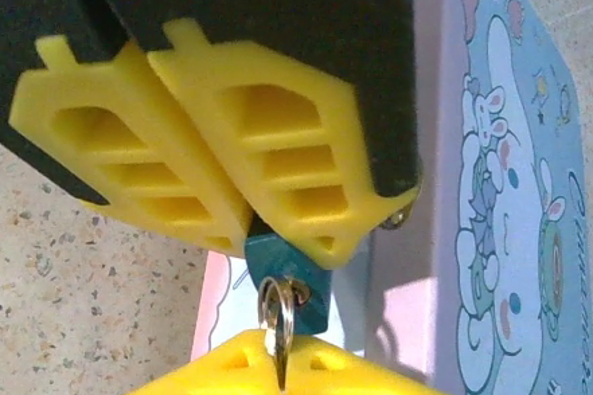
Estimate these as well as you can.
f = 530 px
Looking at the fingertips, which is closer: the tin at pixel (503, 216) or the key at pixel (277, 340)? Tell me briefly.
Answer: It's the key.
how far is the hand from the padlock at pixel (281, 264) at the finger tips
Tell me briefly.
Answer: 1.8 cm from the fingertips.
